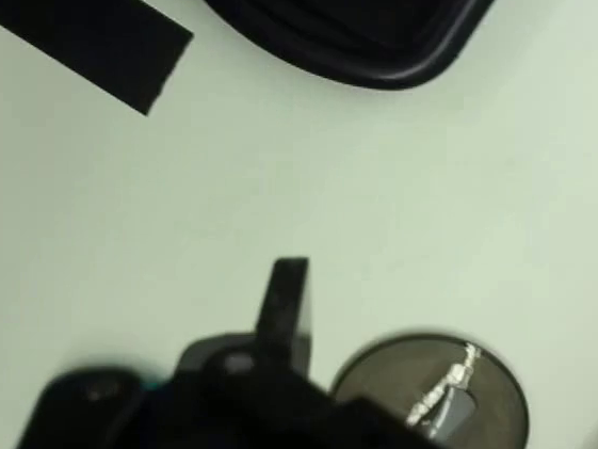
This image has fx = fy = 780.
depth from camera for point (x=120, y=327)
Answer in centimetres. approx. 45.0 centimetres
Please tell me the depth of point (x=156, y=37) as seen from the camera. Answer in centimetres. approx. 39.9 centimetres
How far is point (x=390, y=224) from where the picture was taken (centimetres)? approx. 41.1 centimetres
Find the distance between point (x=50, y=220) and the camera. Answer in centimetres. approx. 43.6 centimetres
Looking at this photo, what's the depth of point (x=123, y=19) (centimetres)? approx. 39.8 centimetres
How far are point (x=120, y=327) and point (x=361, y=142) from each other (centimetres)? approx. 17.2 centimetres
